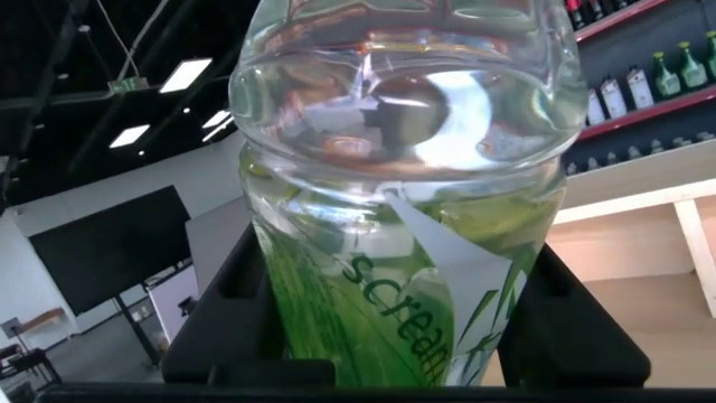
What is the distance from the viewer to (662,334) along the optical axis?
1.367ft

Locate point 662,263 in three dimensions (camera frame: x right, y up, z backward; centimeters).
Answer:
(41.3, -8.1, -49.3)

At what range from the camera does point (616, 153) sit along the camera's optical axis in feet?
5.569

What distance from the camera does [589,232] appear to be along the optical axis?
20.90 inches

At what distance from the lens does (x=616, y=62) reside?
1.633 metres

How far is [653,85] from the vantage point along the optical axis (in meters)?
1.494

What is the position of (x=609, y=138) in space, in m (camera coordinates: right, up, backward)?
(1.162, 0.303, -1.685)

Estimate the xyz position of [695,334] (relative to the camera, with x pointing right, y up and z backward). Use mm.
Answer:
(366, -142, -398)

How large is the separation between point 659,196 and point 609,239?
0.462 feet

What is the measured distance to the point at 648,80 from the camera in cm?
150.8

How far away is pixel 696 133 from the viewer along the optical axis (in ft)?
4.971

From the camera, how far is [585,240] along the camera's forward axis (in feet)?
1.767

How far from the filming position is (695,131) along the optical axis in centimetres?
151.4

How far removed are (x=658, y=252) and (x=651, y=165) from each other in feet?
0.393
